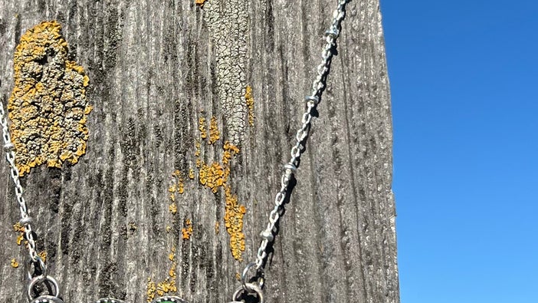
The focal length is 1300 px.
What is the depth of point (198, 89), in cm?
23.5
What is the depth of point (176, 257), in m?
0.228
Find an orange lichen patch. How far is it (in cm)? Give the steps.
Pixel: (47, 100)
Edges: (44, 21), (50, 167)
Span in the image = sqrt((50 - 44)^2 + (167 - 21)^2) = 146 px
True span: about 2.7 cm
Depth = focal length * true span / span in the image = 1300 * 2.7 / 146 = 24.0 cm
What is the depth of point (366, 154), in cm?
24.0
